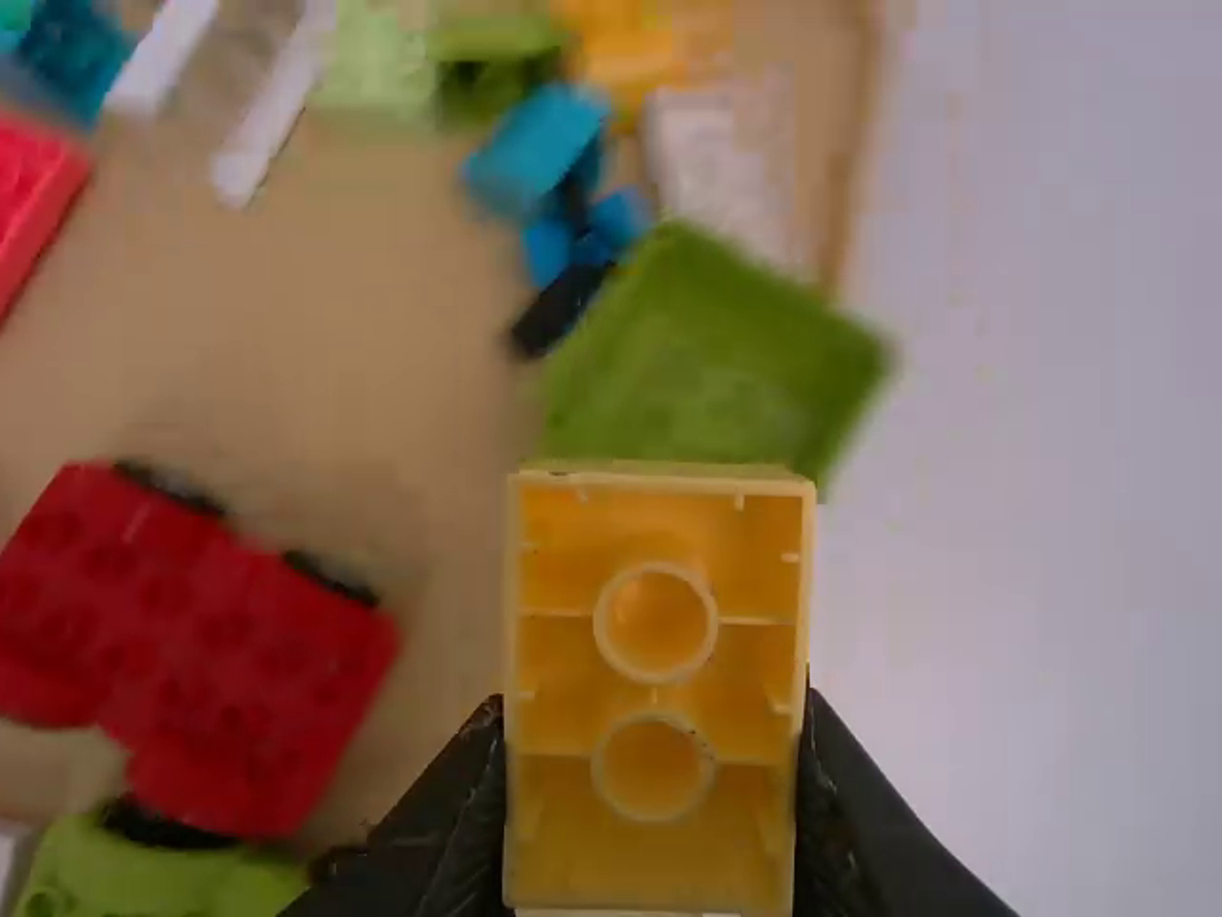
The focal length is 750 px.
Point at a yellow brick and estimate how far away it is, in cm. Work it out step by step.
Pixel: (657, 698)
Edge pixels: (505, 687), (805, 695)
Apparent size = sqrt((805 - 505)^2 + (695 - 687)^2) = 300 px
True size: about 3.3 cm
Distance = focal length * true size / apparent size = 750 * 3.3 / 300 = 8.2 cm
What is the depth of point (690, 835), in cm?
8.1
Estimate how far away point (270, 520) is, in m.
0.202
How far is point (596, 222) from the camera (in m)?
0.206
